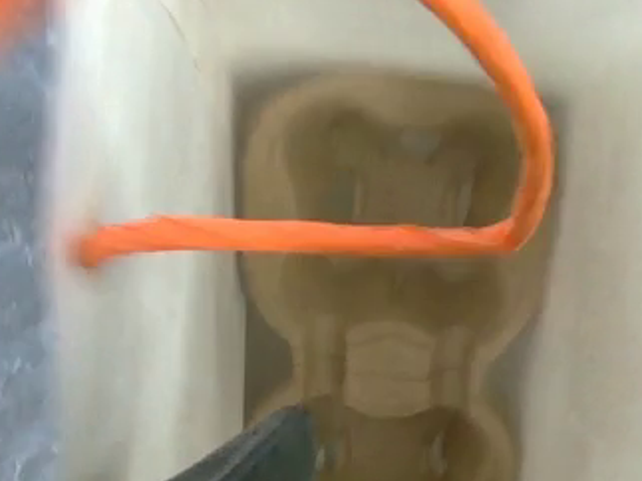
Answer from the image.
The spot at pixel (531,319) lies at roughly 0.317m from the camera.
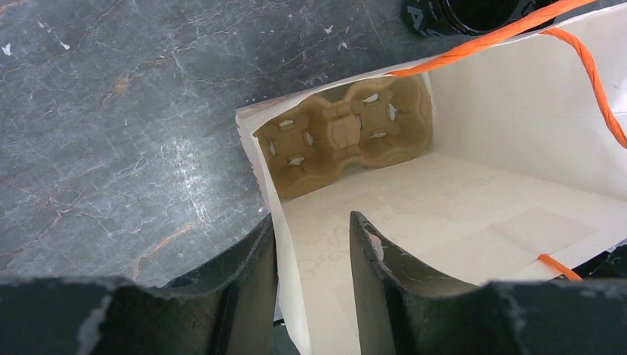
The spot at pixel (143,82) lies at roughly 0.332m from the camera.
